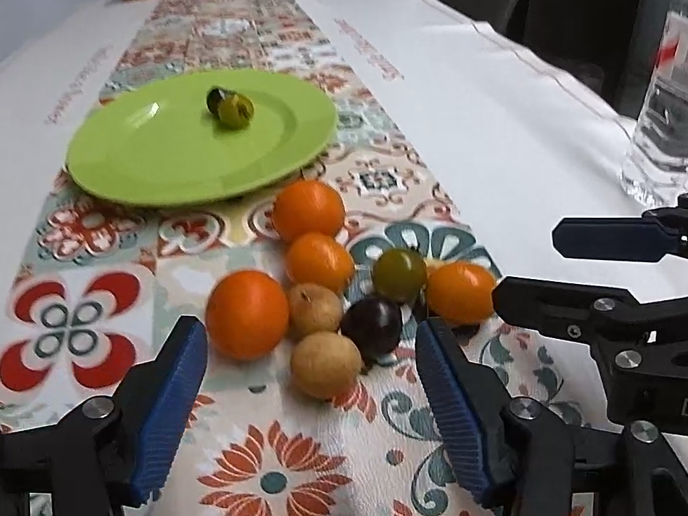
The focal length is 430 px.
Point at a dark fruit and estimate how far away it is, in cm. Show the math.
Pixel: (372, 321)
Edge pixels: (355, 304), (396, 347)
Size in the image = √((396 − 355)² + (347 − 304)²) = 59 px
True size ≈ 2.7 cm
Depth = focal length × true size ÷ size in the image = 430 × 2.7 ÷ 59 = 19.7 cm
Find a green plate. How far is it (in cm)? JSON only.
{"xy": [153, 147], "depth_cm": 33.4}
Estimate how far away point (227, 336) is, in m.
0.172
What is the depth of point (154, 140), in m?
0.343
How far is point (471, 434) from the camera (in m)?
0.072
